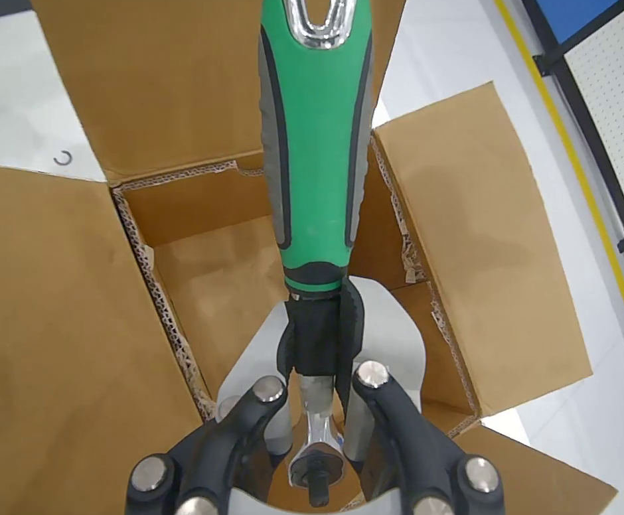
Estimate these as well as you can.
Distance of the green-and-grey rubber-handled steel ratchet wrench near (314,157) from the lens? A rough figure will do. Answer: The green-and-grey rubber-handled steel ratchet wrench near (314,157) is at a depth of 9 centimetres.
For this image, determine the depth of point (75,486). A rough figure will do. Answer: Point (75,486) has a depth from the camera of 14 centimetres.
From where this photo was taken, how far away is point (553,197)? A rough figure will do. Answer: Point (553,197) appears at a camera distance of 166 centimetres.
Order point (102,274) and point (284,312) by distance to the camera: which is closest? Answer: Measured from the camera, the closer of point (102,274) and point (284,312) is point (284,312).
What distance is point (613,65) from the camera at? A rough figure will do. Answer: In camera coordinates, point (613,65) has a depth of 159 centimetres.
